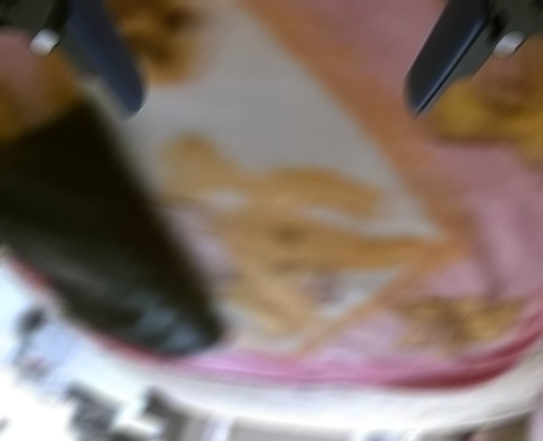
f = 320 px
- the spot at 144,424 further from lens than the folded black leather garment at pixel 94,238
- Yes
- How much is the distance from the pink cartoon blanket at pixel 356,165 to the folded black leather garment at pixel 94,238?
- Approximately 21 cm
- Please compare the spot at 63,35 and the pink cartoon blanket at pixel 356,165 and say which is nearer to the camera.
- The spot at 63,35
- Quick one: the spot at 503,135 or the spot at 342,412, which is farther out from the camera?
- The spot at 342,412
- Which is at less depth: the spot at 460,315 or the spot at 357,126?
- The spot at 357,126
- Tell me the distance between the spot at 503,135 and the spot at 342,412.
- Approximately 102 cm
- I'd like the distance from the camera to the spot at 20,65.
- Approximately 20 cm
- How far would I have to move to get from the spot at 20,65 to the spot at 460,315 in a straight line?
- Approximately 56 cm
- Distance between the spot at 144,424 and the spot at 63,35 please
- Approximately 271 cm
